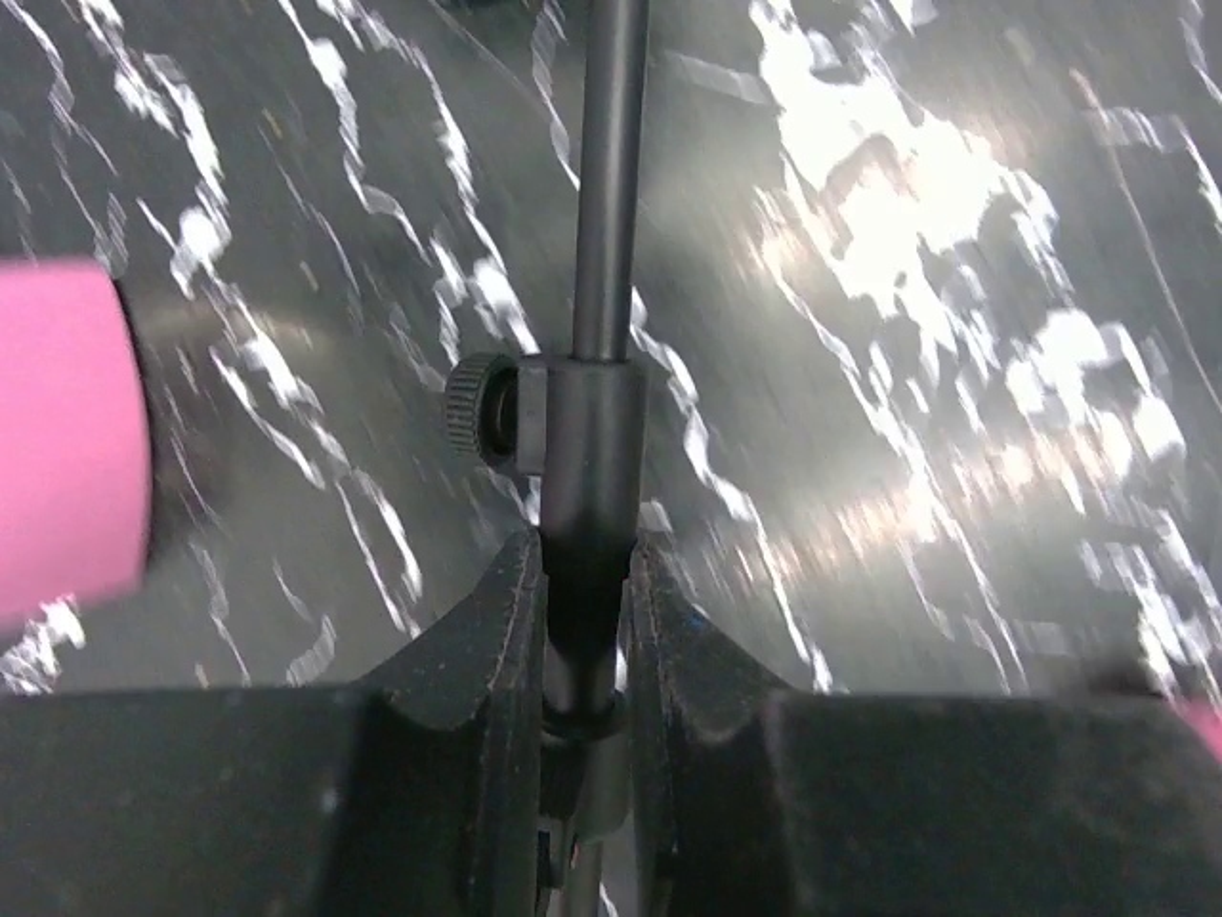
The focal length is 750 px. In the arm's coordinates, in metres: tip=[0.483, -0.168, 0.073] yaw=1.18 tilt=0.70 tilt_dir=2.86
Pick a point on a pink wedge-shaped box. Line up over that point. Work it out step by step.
Pink wedge-shaped box: pixel (73, 421)
Where the gripper would land: (587, 556)
Gap right in the picture ~ -0.134 m
Gap up in the picture ~ 0.021 m
Picture right, in the arm's axes = (cos(yaw), sin(yaw)) = (cos(1.18), sin(1.18)) = (0.381, 0.925)
Picture up, in the arm's axes = (-sin(yaw), cos(yaw)) = (-0.925, 0.381)
Move = gap right * picture right + gap up * picture up = -0.134 * (0.381, 0.925) + 0.021 * (-0.925, 0.381) = (-0.070, -0.116) m
Target = tip + move = (0.483, -0.168) + (-0.070, -0.116) = (0.413, -0.284) m
Distance to move = sqrt((-0.070)**2 + (-0.116)**2) = 0.135 m
Lined up already (within 0.02 m)? 0.135 >= 0.02, so no
